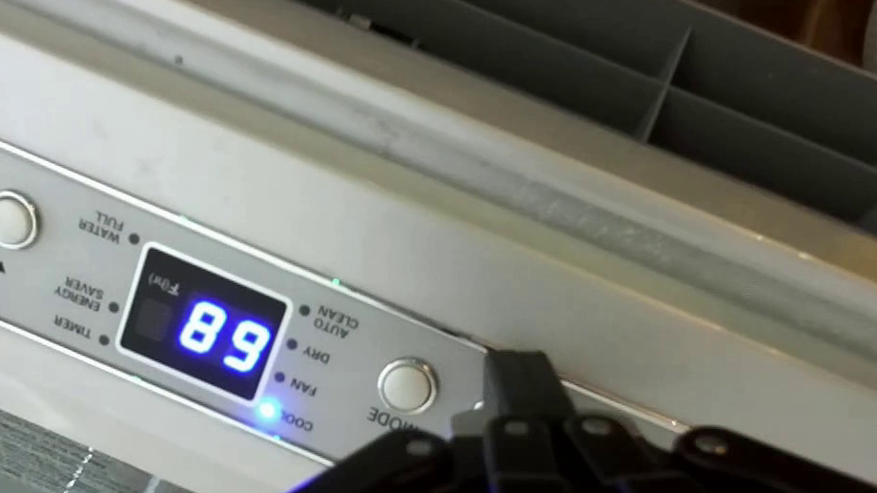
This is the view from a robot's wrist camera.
1. is the MODE button located at (406,386) thinner than 36 mm across
yes
2. How much distance lies between the grey louvred vent located at (667,85) and the MODE button located at (406,386), point to point, in mm? Tell me briefly.
Estimated: 127 mm.
3. Estimate the lit blue display located at (206,321)'s real width, not how big it looks in the image. Measure in mm. Tell me briefly.
Around 42 mm, I'd say.
4. Which lies at the greater depth: the lit blue display located at (206,321) or the grey louvred vent located at (667,85)? Answer in a sentence.
The grey louvred vent lies farther out.
5. What distance separates the MODE button located at (406,386) from the camera, in mm? Tell me briefly.
Looks like 184 mm.
